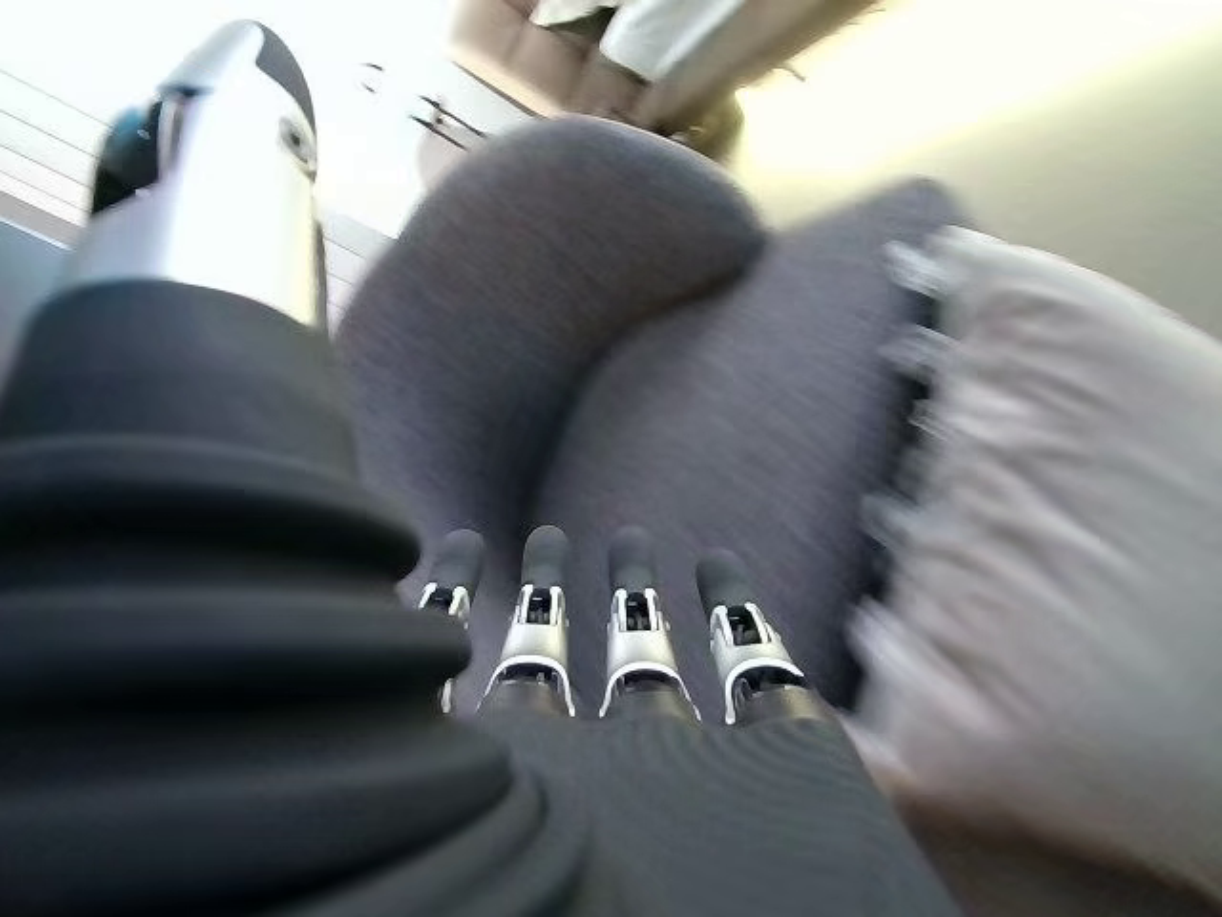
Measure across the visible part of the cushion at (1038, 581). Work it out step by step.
Real size: about 39.1 cm
Edge pixels: (1038, 253), (1038, 837)
Size in pixels = 837 - 253 = 584 px
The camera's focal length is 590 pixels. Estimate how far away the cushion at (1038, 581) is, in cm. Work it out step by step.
Depth = focal length * real size / size in pixels = 590 * 39.1 / 584 = 39.5 cm
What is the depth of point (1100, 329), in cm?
41.6
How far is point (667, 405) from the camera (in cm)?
70.3
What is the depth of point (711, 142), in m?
2.029
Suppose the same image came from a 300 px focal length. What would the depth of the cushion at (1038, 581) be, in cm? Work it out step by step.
Depth = focal length * real size / size in pixels = 300 * 39.1 / 584 = 20.1 cm
